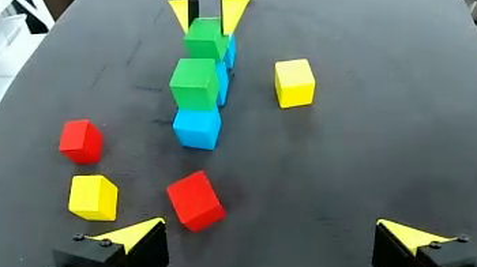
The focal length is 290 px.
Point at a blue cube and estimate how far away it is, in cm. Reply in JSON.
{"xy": [196, 127], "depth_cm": 21.9}
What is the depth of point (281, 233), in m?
0.203
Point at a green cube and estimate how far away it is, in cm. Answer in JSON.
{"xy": [194, 85], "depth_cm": 20.6}
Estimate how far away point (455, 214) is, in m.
0.202
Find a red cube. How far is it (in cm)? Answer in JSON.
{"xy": [196, 205], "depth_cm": 18.6}
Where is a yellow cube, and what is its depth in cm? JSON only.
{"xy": [293, 78], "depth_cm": 24.6}
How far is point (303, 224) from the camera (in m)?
0.207
